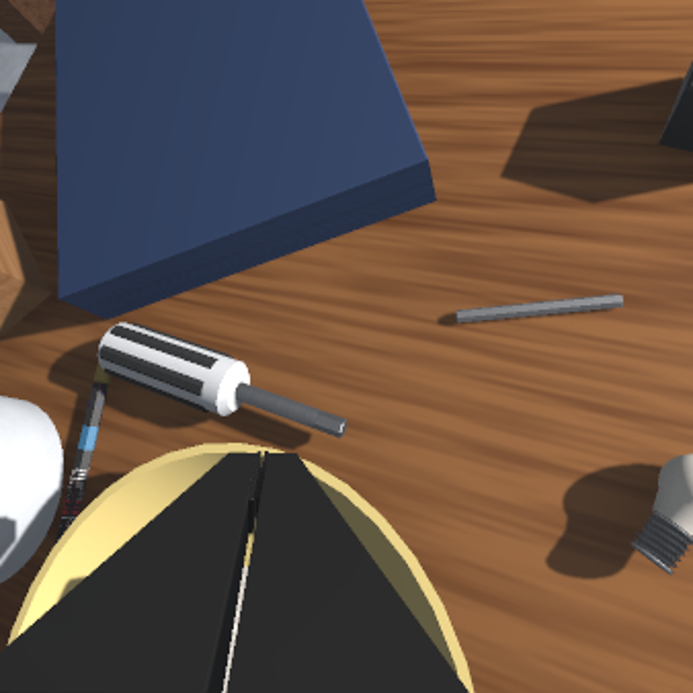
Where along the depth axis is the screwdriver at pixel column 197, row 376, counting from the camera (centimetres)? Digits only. 20.5
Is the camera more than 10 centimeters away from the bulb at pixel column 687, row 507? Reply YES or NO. YES
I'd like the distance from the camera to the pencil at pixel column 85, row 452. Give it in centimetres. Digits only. 22.9
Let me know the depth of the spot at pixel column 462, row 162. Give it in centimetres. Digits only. 22.2
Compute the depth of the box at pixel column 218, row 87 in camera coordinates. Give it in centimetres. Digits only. 22.2
